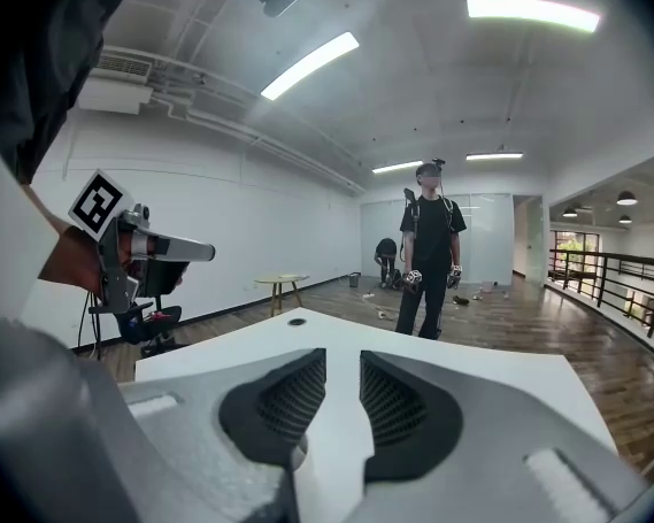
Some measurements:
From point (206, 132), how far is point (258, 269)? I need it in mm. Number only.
2341
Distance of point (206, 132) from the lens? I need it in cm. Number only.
207.0
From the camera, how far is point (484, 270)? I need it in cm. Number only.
325.1
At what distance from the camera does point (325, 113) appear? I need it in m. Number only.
2.826
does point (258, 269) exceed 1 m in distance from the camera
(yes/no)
Yes.
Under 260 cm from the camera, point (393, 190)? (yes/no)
No.
